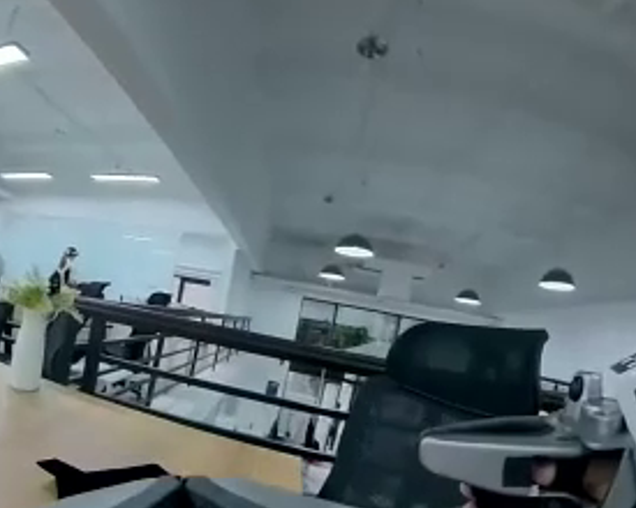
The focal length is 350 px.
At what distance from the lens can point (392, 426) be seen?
72.3 centimetres

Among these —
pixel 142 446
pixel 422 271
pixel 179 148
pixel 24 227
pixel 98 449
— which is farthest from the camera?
pixel 422 271

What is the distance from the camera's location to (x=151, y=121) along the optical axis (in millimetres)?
1932

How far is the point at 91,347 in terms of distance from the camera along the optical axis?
3.941 feet

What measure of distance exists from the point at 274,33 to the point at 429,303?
6.002m

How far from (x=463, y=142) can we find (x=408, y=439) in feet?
14.416

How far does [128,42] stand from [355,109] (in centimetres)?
307.4

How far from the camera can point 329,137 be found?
453.8 centimetres

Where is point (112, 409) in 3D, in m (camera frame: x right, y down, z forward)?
(-0.516, 0.413, 0.741)

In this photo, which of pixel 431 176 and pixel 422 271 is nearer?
pixel 431 176

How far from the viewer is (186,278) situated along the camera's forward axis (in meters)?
5.573

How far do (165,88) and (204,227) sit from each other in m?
4.299

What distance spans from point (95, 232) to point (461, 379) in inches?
237.64

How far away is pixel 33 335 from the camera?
694 millimetres

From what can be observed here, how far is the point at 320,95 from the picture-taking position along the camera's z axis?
149.68 inches

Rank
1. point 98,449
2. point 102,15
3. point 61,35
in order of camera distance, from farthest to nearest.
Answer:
point 61,35
point 102,15
point 98,449

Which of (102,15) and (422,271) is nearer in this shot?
(102,15)

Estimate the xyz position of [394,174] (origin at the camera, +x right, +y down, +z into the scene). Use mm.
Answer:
(1102, -1126, 5282)

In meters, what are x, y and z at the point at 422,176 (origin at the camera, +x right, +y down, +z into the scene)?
(1.492, -1.092, 5.274)

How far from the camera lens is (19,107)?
356.6 cm

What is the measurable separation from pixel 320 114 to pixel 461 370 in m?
3.883

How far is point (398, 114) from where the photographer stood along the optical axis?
4.034 metres
